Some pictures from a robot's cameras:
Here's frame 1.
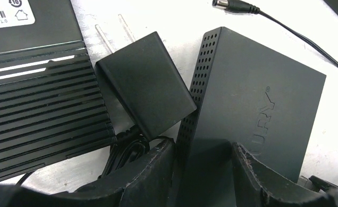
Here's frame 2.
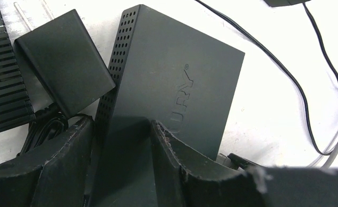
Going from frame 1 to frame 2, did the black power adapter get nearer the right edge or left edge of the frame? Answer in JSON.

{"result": "left edge"}

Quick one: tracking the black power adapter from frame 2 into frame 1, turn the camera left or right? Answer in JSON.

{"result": "right"}

